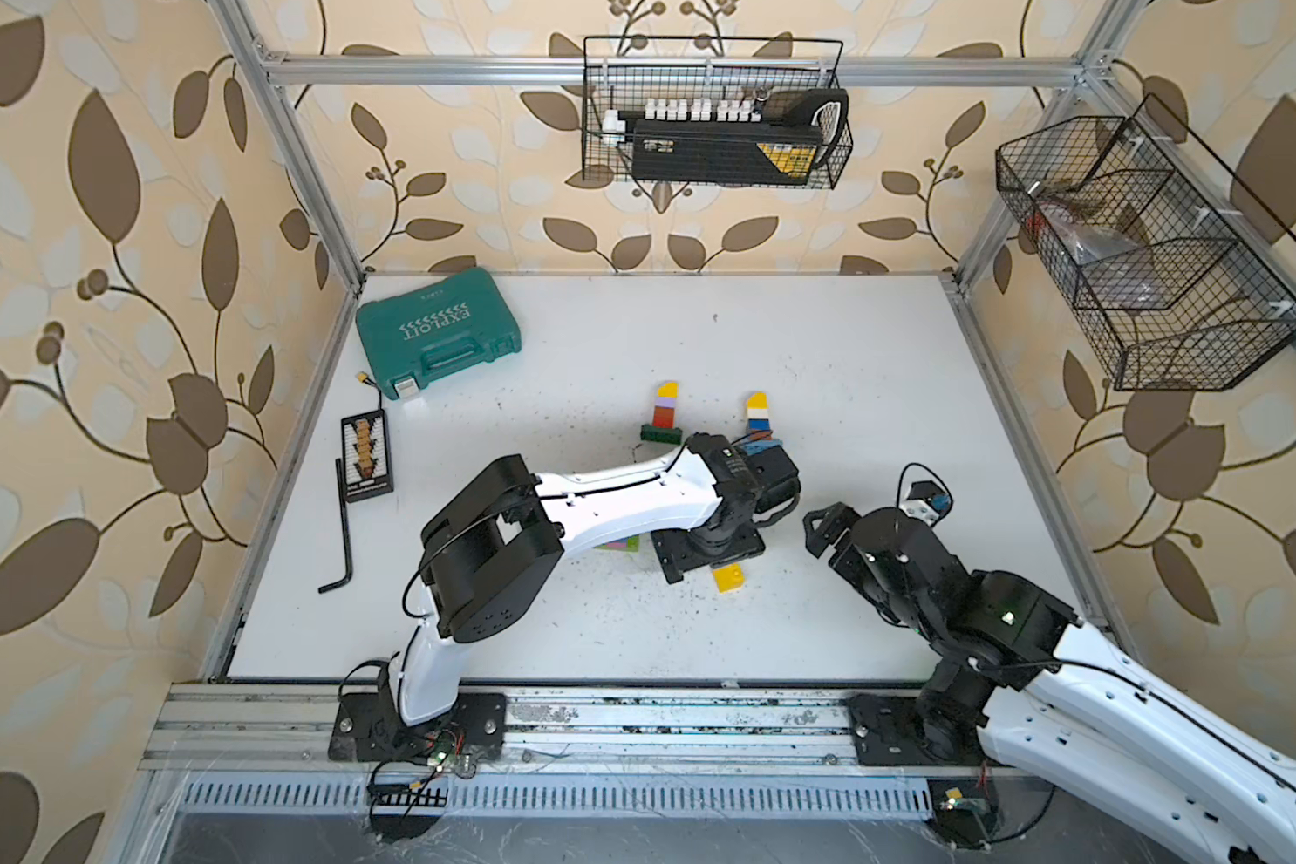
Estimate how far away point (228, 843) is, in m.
0.691
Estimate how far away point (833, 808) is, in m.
0.709
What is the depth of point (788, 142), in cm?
83.9
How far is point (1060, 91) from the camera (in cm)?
95.1
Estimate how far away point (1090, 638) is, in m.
0.518
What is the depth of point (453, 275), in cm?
117.9
